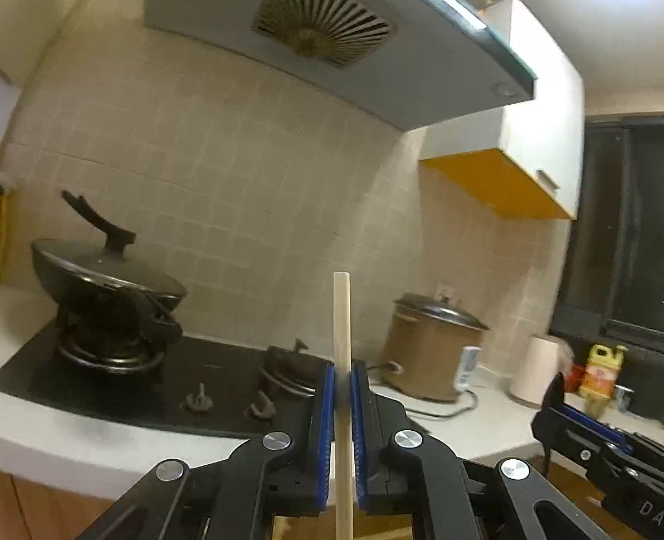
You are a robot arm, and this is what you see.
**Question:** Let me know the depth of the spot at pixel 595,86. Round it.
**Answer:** 114 cm.

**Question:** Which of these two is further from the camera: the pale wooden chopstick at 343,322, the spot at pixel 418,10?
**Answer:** The spot at pixel 418,10.

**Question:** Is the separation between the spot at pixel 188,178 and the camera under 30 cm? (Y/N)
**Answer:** N.

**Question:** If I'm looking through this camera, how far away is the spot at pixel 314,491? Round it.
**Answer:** 7 cm.

